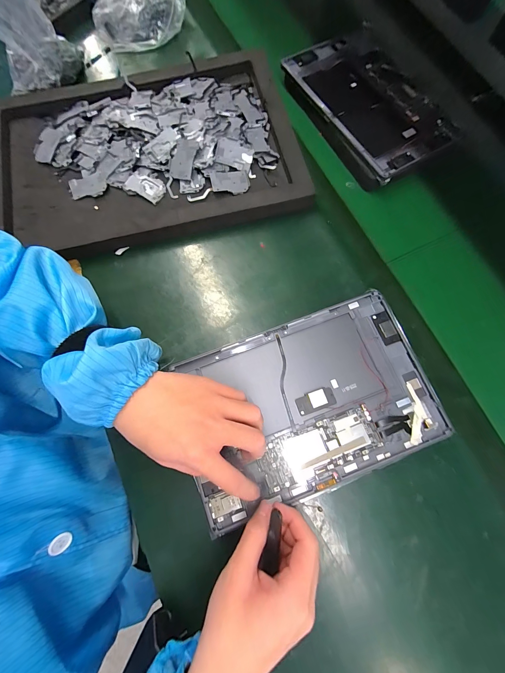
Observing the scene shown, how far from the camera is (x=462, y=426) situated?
29.9 cm

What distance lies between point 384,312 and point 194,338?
0.722 feet

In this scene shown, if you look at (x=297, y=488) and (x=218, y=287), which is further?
(x=218, y=287)

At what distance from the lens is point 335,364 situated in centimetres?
30.0

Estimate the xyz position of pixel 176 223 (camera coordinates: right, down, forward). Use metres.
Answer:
(-0.095, -0.142, 0.345)

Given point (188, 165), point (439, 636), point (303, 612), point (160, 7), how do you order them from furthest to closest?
point (160, 7) → point (188, 165) → point (439, 636) → point (303, 612)

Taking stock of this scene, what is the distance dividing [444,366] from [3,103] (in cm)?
68.5

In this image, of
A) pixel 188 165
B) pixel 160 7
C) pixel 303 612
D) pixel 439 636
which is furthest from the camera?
pixel 160 7

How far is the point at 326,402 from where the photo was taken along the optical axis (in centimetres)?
28.7

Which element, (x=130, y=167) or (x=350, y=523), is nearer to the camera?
(x=350, y=523)

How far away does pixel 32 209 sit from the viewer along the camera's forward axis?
366mm

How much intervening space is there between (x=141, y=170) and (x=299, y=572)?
0.474m

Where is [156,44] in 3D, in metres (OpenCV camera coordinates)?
(-0.157, -0.482, 0.454)

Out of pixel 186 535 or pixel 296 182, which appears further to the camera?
pixel 296 182

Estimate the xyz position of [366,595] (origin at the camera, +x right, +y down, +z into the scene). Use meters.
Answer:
(0.110, 0.249, 0.265)

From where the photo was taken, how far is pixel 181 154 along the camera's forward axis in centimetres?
36.8

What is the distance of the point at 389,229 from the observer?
0.419m

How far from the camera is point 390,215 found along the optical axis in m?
0.413

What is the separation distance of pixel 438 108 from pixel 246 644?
0.663 metres

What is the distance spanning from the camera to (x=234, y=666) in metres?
0.188

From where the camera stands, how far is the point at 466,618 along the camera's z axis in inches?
10.40

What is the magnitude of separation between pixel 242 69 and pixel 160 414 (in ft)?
1.698

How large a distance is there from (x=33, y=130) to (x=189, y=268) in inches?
12.46
